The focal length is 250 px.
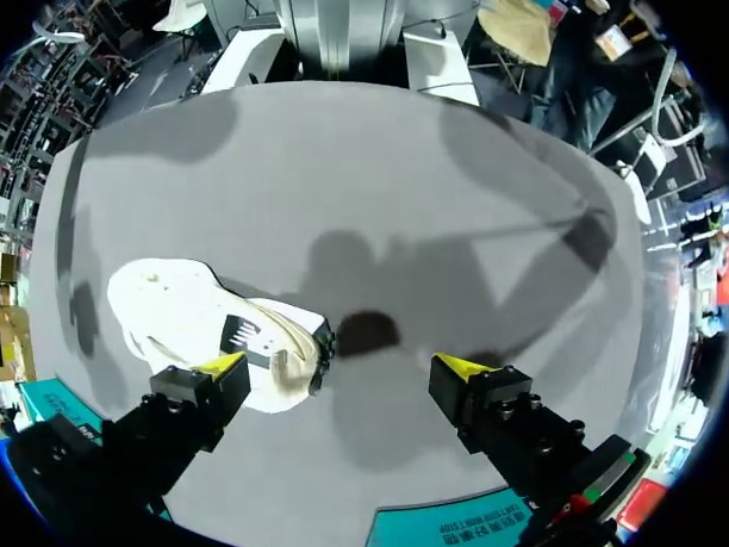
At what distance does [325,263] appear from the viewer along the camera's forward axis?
26.7 cm

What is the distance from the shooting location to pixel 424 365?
0.267m

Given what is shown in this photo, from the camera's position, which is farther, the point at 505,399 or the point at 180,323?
the point at 180,323

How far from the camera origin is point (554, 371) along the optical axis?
0.917 ft

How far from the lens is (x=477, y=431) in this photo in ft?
0.220

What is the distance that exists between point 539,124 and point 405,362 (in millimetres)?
1507

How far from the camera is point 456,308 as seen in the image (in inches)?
10.81

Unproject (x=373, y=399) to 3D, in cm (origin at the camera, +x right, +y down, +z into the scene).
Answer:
(1.1, 14.3, 26.0)

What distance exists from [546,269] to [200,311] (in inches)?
16.13

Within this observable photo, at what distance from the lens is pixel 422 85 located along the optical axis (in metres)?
0.544

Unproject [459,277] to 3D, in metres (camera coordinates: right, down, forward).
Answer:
(0.109, 0.004, 0.277)

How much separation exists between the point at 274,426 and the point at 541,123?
166.2cm

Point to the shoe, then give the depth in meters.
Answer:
[205, 334], 0.175 meters

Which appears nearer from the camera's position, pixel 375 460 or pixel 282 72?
pixel 375 460

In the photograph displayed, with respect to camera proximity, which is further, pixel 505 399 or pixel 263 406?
pixel 263 406

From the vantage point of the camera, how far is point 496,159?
0.295 meters

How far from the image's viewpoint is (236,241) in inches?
10.29

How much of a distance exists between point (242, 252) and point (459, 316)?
0.258 metres
